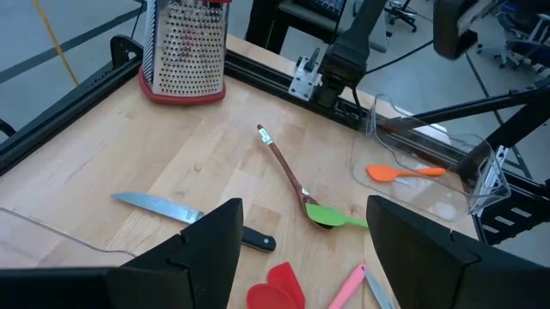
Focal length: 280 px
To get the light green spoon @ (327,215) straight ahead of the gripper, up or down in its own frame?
down
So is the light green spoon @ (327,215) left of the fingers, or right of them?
right
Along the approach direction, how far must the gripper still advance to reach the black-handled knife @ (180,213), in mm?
225
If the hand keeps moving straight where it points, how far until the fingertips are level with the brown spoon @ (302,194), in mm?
308
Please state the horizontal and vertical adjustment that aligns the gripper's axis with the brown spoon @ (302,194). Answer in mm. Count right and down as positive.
[30, 155]
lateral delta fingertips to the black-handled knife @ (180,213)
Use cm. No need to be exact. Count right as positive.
-14
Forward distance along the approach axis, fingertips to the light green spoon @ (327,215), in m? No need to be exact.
0.28
